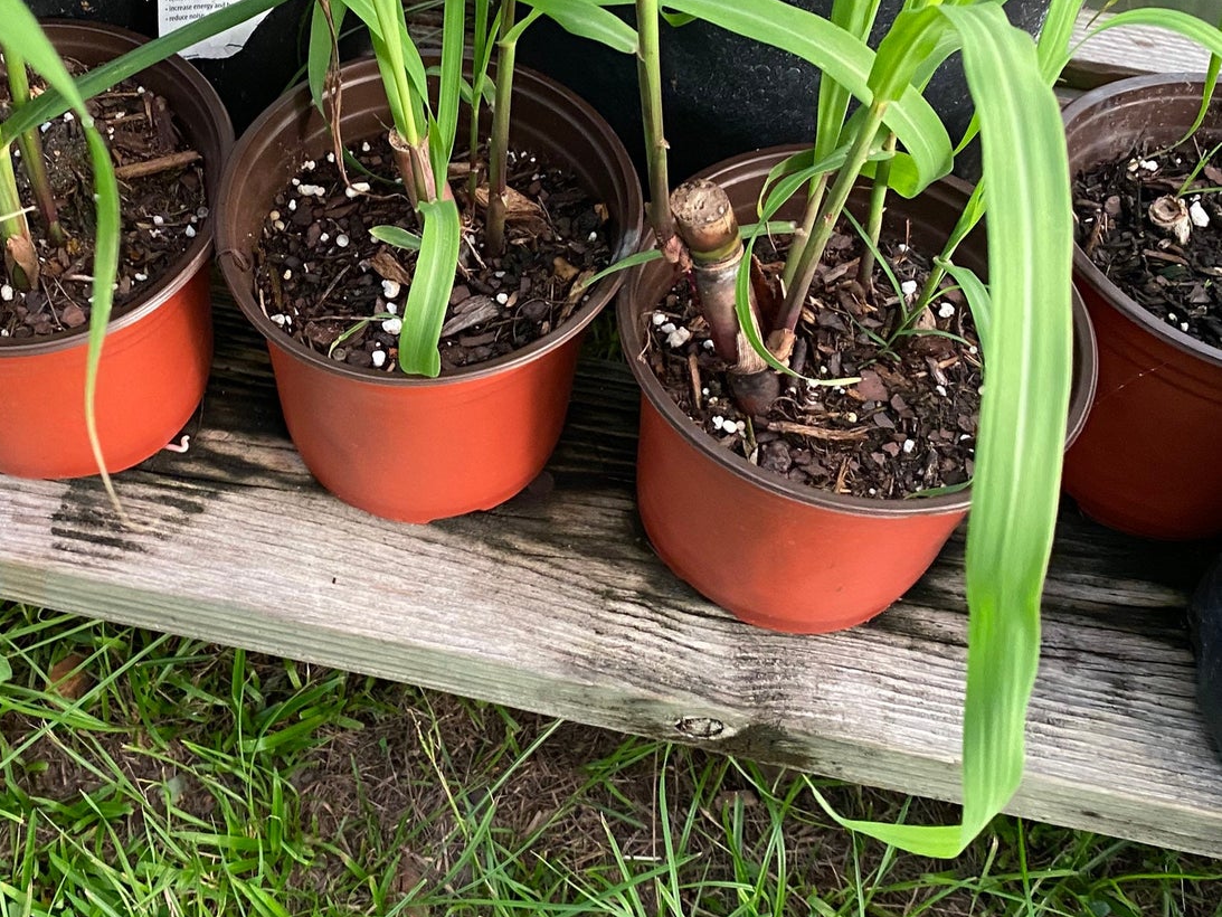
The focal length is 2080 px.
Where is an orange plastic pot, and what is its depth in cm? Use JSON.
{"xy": [766, 511], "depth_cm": 73.1}
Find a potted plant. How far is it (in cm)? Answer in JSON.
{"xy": [417, 190], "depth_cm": 75.5}
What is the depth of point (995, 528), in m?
0.516
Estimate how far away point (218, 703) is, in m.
0.948
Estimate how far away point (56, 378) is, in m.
0.777
